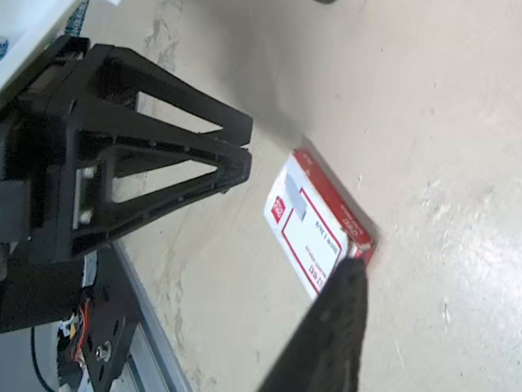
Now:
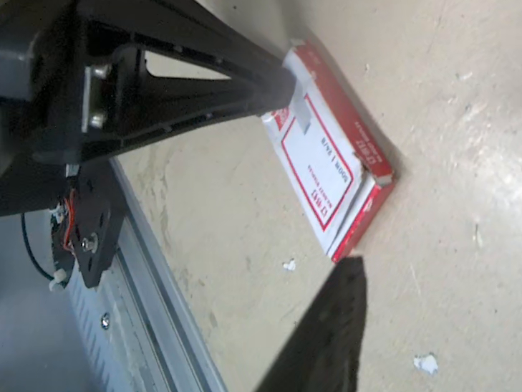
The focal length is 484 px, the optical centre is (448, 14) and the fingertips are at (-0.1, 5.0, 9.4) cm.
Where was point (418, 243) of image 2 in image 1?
[402, 323]
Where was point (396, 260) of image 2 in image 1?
[384, 339]
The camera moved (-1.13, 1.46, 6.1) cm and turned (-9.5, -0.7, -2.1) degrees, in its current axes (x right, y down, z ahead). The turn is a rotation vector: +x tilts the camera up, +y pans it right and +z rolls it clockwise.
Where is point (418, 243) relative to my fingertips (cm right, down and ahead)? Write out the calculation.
Same point in image 1: (402, 323)
Lens distortion: small, but non-square pixels can throw off triangulation
Estimated depth ≈ 16.9 cm
Right of the camera ≈ -1.0 cm
Down from the camera ≈ 7.5 cm
From the fingertips = (right, down, depth) - fingertips = (-1.0, 7.5, 16.9) - (-0.1, 5.0, 9.4) = (-0.9, 2.5, 7.5) cm
Between the fingers? no
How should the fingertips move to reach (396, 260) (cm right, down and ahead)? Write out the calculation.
Same point in image 1: (384, 339)
Lens distortion: small, but non-square pixels can throw off triangulation
Estimated depth ≈ 17.5 cm
Right of the camera ≈ -1.9 cm
Down from the camera ≈ 8.3 cm
From the fingertips = (right, down, depth) - fingertips = (-1.9, 8.3, 17.5) - (-0.1, 5.0, 9.4) = (-1.8, 3.3, 8.1) cm
Between the fingers? no
